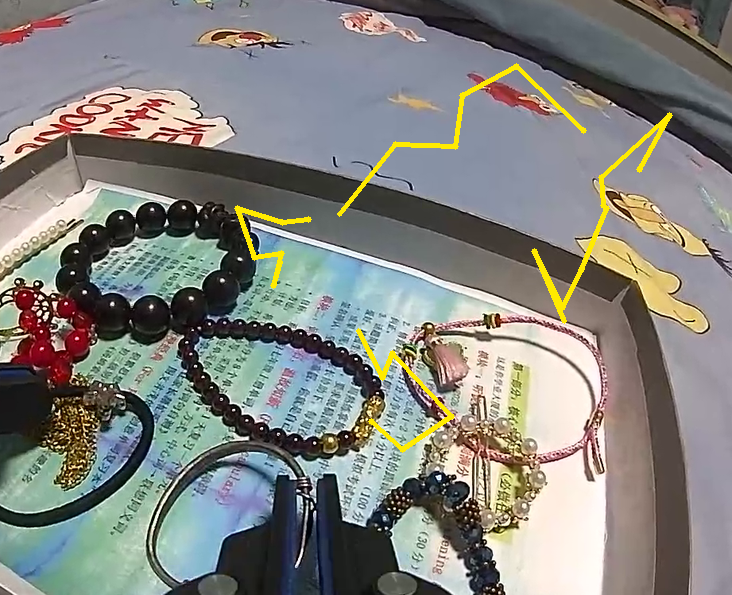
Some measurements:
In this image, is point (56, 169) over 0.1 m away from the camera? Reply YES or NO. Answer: YES.
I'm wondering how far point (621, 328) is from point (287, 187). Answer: 0.159 m.
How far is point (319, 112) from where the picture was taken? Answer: 0.367 m.
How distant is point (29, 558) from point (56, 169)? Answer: 0.202 m.
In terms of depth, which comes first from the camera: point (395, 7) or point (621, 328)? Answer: Point (621, 328).
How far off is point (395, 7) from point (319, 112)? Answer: 0.695 m.
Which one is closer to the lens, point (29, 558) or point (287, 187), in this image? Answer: Point (29, 558).
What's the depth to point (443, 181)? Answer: 0.311 m.
